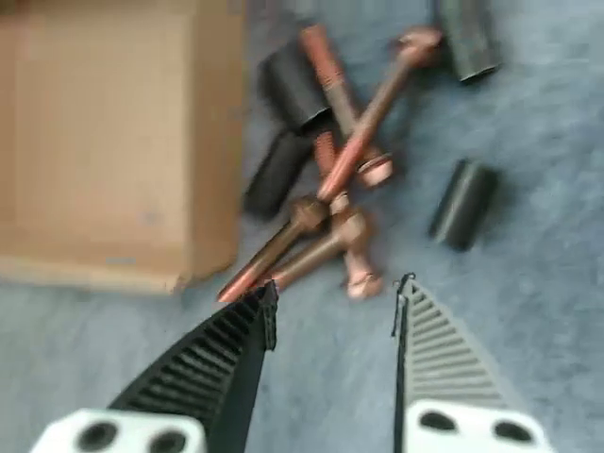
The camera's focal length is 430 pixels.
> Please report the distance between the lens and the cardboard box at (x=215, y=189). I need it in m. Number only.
0.190
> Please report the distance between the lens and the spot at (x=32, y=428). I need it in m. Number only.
0.298
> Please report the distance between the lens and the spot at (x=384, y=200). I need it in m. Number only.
0.194
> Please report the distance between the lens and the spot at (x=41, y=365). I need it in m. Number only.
0.285
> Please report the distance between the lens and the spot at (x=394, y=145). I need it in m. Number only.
0.189
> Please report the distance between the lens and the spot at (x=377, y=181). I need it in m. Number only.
0.182
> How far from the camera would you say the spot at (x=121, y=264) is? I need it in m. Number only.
0.198
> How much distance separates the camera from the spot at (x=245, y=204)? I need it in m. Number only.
0.212
